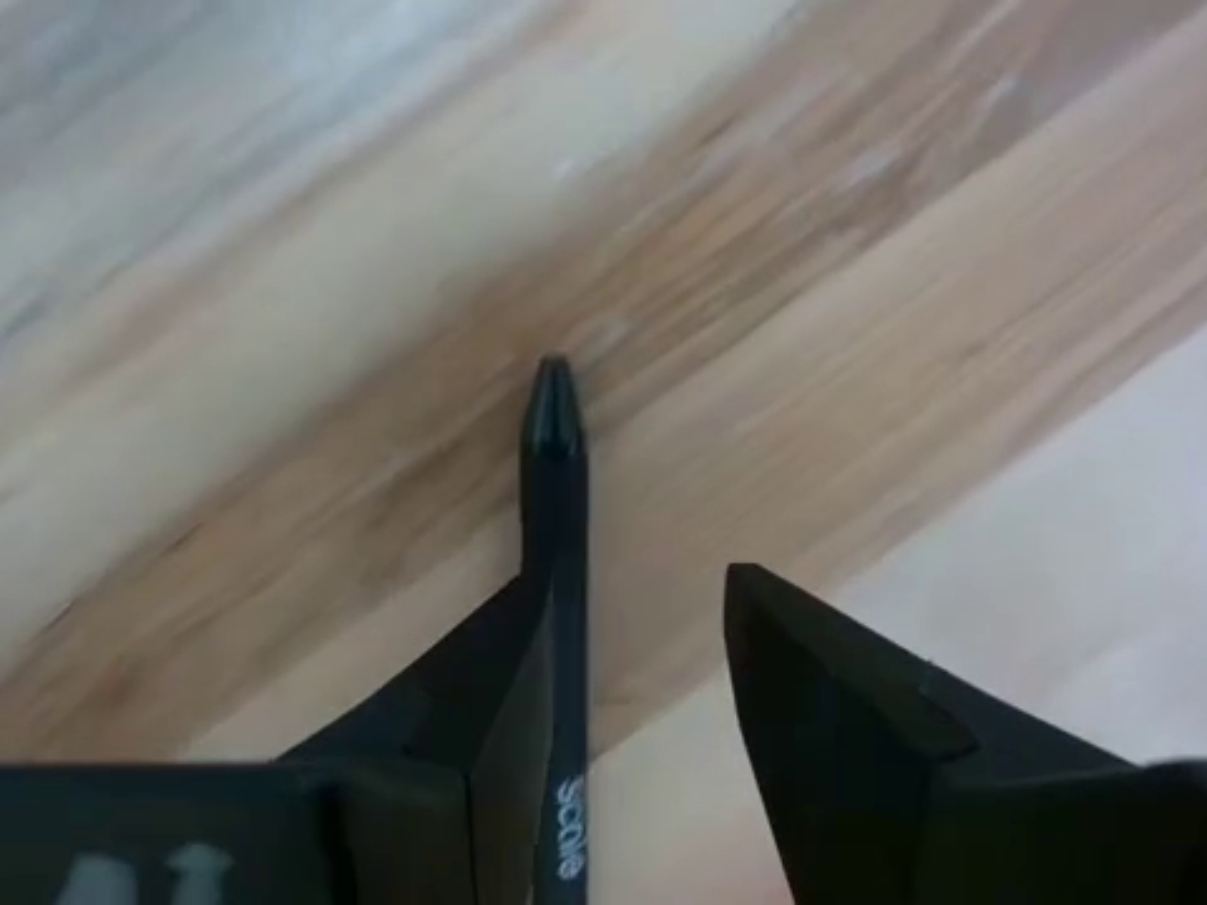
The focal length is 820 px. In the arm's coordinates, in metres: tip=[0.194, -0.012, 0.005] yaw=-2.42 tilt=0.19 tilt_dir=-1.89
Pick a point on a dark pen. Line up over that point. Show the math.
Dark pen: at (554, 544)
Going straight down, the gripper lands at: (607, 554)
Offset right in the picture ≈ -0.009 m
Offset up in the picture ≈ 0.004 m
Picture right, in the arm's axes = (cos(yaw), sin(yaw)) = (cos(-2.42), sin(-2.42)) = (-0.751, -0.661)
Picture up, in the arm's axes = (-sin(yaw), cos(yaw)) = (0.661, -0.751)
Move = offset right * picture right + offset up * picture up = -0.009 * (-0.751, -0.661) + 0.004 * (0.661, -0.751) = (0.009, 0.003) m
Goal = tip + move = (0.194, -0.012) + (0.009, 0.003) = (0.203, -0.009) m
Distance to move = sqrt(0.009^2 + 0.003^2) = 0.009 m
Lined up already (within 0.02 m)? 0.009 < 0.02, so yes
